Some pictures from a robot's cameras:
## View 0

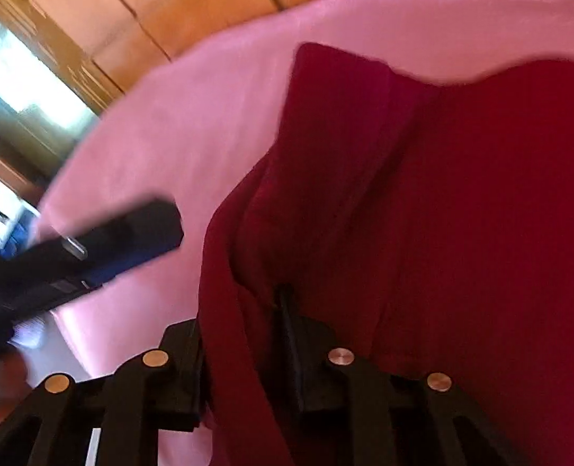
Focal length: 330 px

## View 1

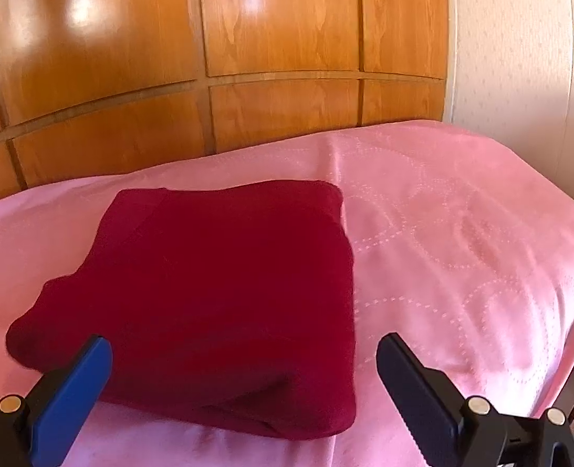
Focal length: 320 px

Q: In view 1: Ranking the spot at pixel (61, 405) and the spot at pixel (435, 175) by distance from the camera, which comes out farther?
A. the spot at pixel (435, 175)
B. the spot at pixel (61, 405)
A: A.
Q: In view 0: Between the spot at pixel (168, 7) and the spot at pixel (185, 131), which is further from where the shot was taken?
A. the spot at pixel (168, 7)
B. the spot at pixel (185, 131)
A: A.
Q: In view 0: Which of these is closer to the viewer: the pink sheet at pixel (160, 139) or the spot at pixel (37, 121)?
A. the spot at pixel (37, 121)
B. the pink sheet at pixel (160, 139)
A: B.
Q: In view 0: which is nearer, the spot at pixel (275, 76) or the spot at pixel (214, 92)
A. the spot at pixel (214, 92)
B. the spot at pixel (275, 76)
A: B.
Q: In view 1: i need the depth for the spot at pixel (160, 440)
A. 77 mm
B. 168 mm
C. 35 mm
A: B.
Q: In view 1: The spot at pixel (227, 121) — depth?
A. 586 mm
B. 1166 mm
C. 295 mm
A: A.
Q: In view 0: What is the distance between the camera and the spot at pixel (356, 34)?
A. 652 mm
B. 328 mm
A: B.
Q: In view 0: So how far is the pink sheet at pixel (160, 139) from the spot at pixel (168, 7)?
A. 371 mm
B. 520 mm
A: A.
